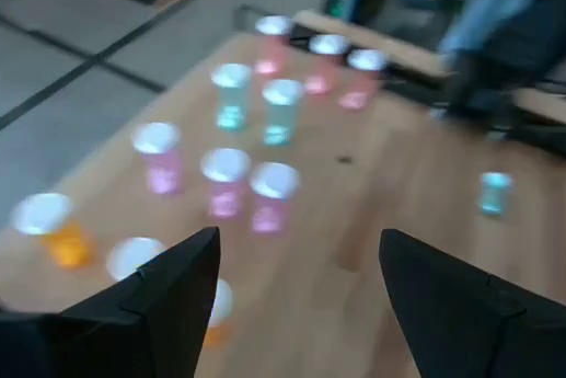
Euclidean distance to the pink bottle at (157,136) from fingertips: 19 centimetres
